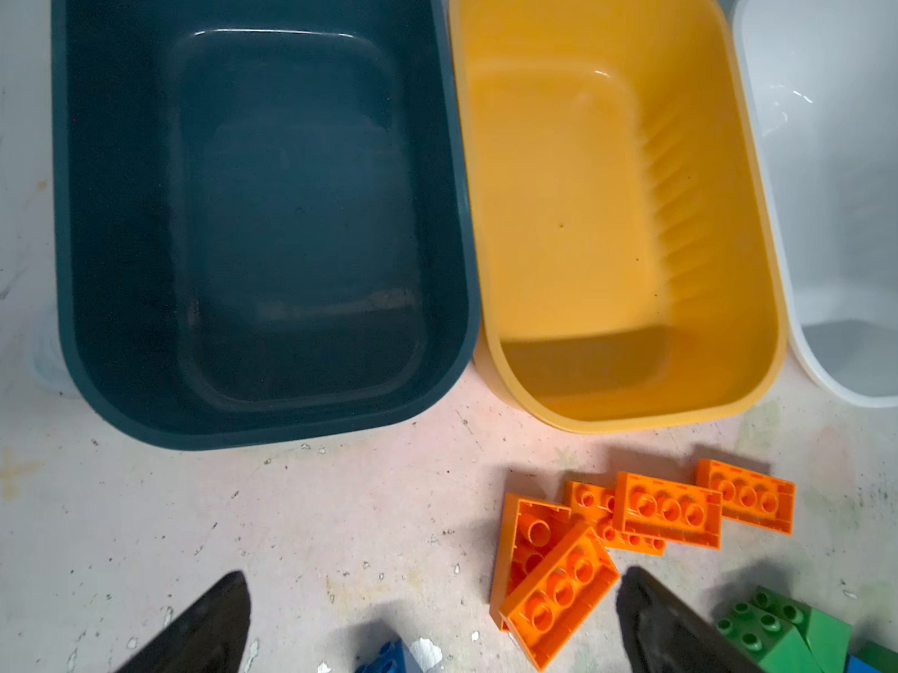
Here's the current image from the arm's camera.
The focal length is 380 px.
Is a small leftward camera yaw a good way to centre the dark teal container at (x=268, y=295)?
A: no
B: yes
B
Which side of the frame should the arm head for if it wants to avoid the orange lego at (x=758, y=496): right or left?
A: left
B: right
A
